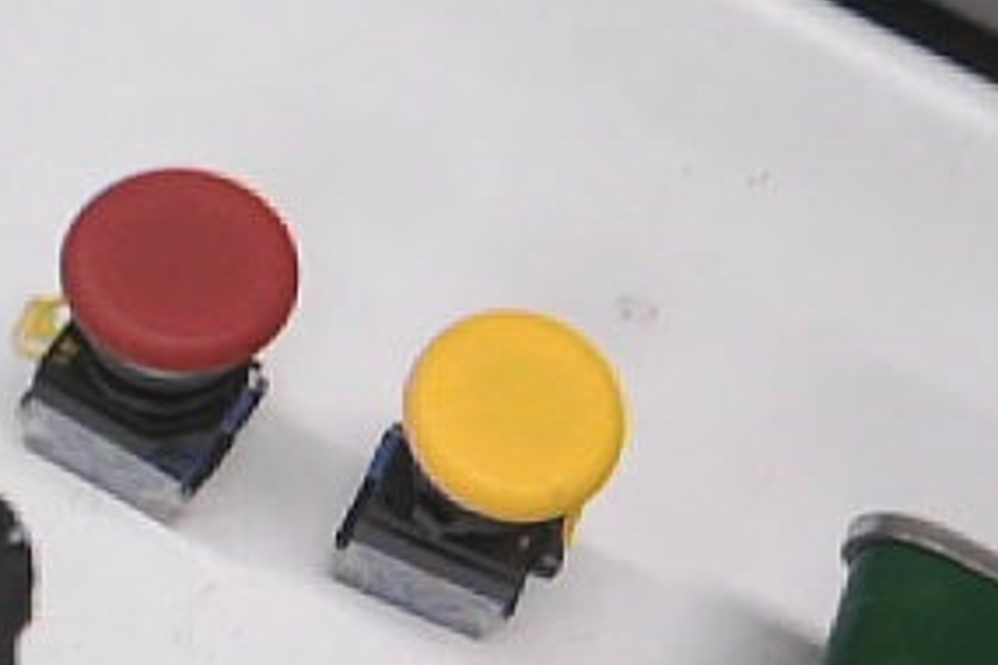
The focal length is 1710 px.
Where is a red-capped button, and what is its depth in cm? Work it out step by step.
Pixel: (176, 264)
Endpoints: (61, 271), (295, 271)
Size in the image = 295 − 61 = 234 px
Actual size ≈ 3.7 cm
Distance from the camera = focal length × actual size ÷ size in the image = 1710 × 3.7 ÷ 234 = 27.0 cm
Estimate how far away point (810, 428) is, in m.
0.388
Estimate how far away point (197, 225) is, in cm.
28.8
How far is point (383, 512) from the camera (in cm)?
31.0
